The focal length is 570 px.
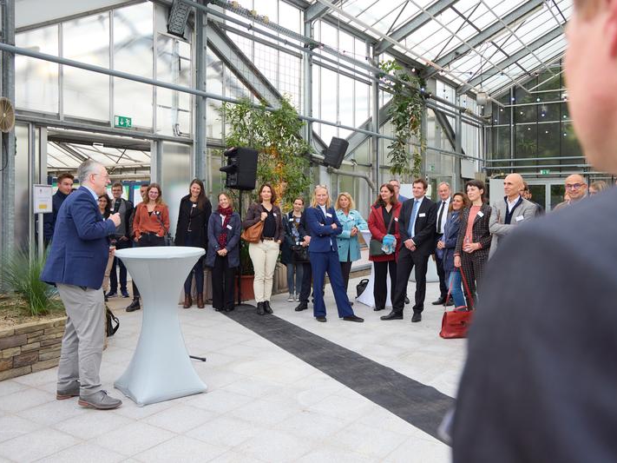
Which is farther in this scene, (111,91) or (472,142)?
(472,142)

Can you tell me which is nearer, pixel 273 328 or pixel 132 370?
pixel 132 370

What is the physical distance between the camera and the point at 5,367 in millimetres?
4251

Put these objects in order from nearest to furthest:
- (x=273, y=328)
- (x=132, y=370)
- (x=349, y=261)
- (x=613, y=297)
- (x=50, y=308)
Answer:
(x=613, y=297) < (x=132, y=370) < (x=50, y=308) < (x=273, y=328) < (x=349, y=261)

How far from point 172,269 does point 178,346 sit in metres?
0.56

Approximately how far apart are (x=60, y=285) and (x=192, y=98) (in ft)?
19.5

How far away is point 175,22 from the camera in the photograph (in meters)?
8.55

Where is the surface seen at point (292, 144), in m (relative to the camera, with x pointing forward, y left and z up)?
(9.64, 0.27, 1.47)

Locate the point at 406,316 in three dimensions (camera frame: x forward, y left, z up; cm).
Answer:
(690, -118, -103)

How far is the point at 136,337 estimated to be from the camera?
5.62 meters

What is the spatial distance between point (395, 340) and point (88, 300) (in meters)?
3.12

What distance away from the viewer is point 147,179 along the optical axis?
461 inches

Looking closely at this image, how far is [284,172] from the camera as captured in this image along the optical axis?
889 centimetres

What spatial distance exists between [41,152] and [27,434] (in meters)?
4.49

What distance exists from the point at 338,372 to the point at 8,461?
2422mm

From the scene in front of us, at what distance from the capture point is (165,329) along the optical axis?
397 centimetres

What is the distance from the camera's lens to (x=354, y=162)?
13.3 m

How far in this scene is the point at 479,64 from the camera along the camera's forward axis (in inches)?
710

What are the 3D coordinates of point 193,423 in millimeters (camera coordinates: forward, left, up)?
(3454, 703, -1167)

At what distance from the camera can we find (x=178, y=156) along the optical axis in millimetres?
8832

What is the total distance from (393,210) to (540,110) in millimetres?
16895

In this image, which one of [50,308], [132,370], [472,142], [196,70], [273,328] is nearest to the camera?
[132,370]

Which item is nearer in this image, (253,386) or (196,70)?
(253,386)
